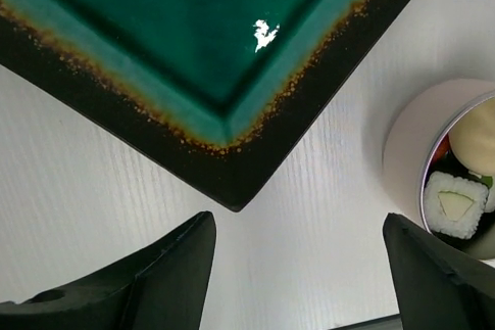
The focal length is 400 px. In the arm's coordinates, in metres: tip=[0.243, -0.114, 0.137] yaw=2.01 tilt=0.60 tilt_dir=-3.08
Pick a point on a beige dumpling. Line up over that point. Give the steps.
Beige dumpling: at (493, 132)
Going straight down, the gripper lands at: (262, 149)
Gap right in the picture ~ 0.137 m
Gap up in the picture ~ 0.013 m
Picture right, in the arm's axes = (cos(yaw), sin(yaw)) = (cos(2.01), sin(2.01)) = (-0.425, 0.905)
Picture up, in the arm's axes = (-sin(yaw), cos(yaw)) = (-0.905, -0.425)
Move = gap right * picture right + gap up * picture up = 0.137 * (-0.425, 0.905) + 0.013 * (-0.905, -0.425) = (-0.070, 0.118) m
Target = tip + move = (0.243, -0.114) + (-0.070, 0.118) = (0.173, 0.004) m
Length of the move = sqrt((-0.070)**2 + 0.118**2) = 0.137 m
Already lined up (within 0.02 m)? 0.137 >= 0.02, so no
